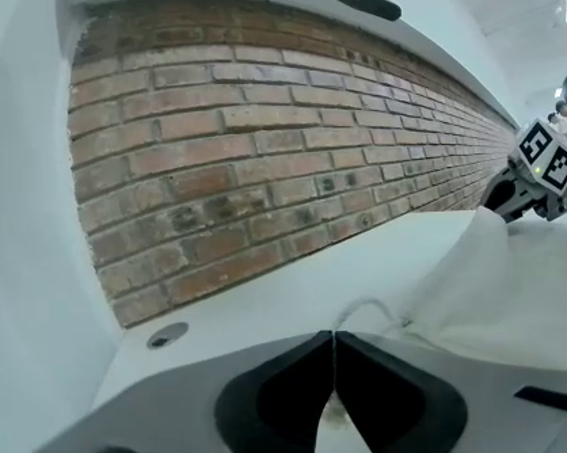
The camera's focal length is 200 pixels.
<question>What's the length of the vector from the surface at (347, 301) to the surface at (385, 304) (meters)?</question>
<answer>0.050m</answer>
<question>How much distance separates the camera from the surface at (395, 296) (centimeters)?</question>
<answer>21.1cm</answer>
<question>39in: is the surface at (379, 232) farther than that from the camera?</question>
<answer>no</answer>
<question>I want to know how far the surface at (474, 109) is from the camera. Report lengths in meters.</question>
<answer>1.004m</answer>
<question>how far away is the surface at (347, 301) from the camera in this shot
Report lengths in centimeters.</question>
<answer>23.9cm</answer>
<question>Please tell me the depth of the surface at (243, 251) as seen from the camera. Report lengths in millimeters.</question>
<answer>410mm</answer>
